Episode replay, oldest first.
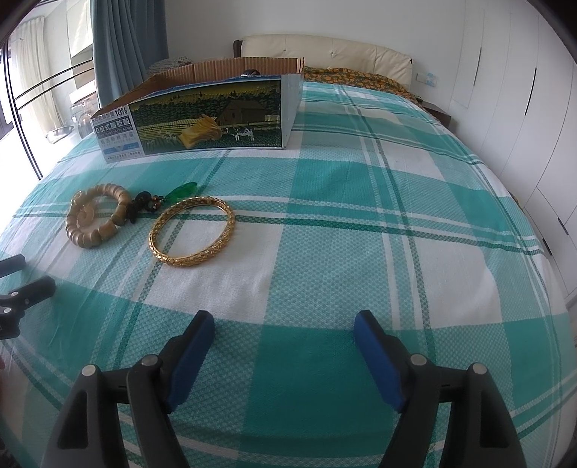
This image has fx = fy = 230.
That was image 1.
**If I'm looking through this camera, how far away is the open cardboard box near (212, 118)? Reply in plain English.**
The open cardboard box near (212, 118) sits 22.0cm from the camera.

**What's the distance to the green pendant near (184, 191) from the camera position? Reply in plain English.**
The range from the camera to the green pendant near (184, 191) is 18.9cm.

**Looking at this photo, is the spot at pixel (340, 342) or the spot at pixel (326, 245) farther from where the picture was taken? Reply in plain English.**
Of the two, the spot at pixel (340, 342) and the spot at pixel (326, 245), the farther is the spot at pixel (326, 245).

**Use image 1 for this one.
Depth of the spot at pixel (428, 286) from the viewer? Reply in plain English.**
From where the picture was taken, the spot at pixel (428, 286) is about 13.1cm away.

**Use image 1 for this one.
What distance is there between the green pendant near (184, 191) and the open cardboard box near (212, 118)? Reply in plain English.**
Straight-line distance, the green pendant near (184, 191) to the open cardboard box near (212, 118): 9.4cm.

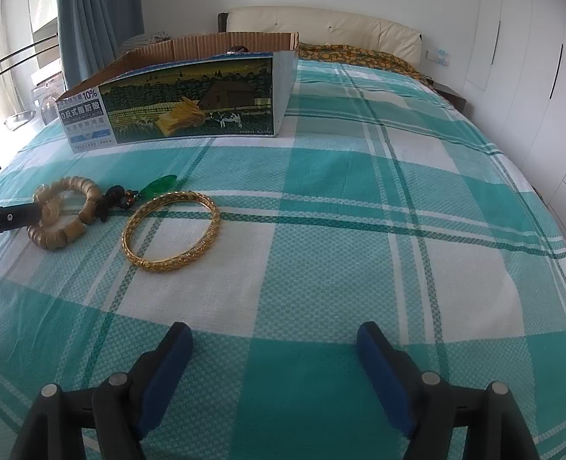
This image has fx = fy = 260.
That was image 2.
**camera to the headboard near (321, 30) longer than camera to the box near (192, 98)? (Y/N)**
Y

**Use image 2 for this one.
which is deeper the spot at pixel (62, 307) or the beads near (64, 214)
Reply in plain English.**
Given the spot at pixel (62, 307) and the beads near (64, 214), the farther one from the lens is the beads near (64, 214).

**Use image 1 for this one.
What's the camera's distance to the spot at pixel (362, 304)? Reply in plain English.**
From the look of it, the spot at pixel (362, 304) is 12.4cm from the camera.

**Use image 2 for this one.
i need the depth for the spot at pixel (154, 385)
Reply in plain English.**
The spot at pixel (154, 385) appears at a camera distance of 6.4cm.

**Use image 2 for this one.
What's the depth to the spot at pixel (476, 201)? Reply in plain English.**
Looking through the camera, the spot at pixel (476, 201) is about 19.5cm away.

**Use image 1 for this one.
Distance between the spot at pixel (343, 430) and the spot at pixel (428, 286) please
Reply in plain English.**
As the crow flies, the spot at pixel (343, 430) to the spot at pixel (428, 286) is 10.4cm.

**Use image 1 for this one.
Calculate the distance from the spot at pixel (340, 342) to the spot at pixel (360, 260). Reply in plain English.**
The distance from the spot at pixel (340, 342) to the spot at pixel (360, 260) is 5.7cm.

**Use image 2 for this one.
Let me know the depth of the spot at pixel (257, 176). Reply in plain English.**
The distance between the camera and the spot at pixel (257, 176) comes out to 20.1cm.

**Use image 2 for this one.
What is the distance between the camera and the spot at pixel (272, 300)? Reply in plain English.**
The spot at pixel (272, 300) lies at roughly 12.8cm from the camera.

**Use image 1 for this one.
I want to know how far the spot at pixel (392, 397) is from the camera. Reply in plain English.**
From the look of it, the spot at pixel (392, 397) is 5.7cm from the camera.

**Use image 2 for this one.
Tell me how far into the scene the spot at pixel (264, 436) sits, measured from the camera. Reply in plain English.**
Relative to the camera, the spot at pixel (264, 436) sits at a depth of 8.2cm.

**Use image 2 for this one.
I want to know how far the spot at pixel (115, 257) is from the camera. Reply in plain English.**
From the look of it, the spot at pixel (115, 257) is 14.4cm from the camera.

